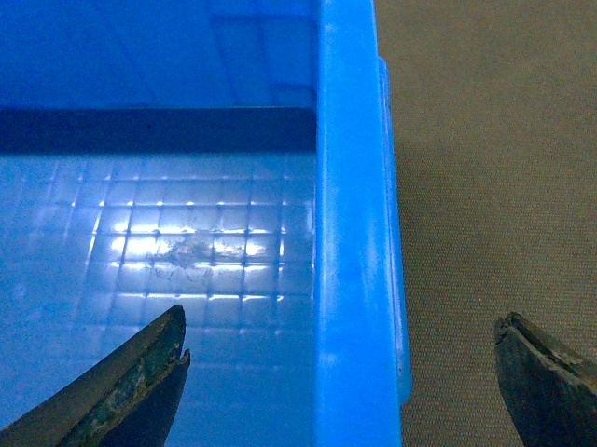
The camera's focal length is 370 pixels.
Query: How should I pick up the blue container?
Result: Grip its rim firmly and lift steadily
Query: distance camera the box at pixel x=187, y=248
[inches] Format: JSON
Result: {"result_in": 9.9}
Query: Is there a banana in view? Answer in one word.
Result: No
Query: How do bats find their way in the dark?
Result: Many bats use echolocation, listening for echoes of their own calls.
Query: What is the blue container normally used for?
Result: Holding or storing things
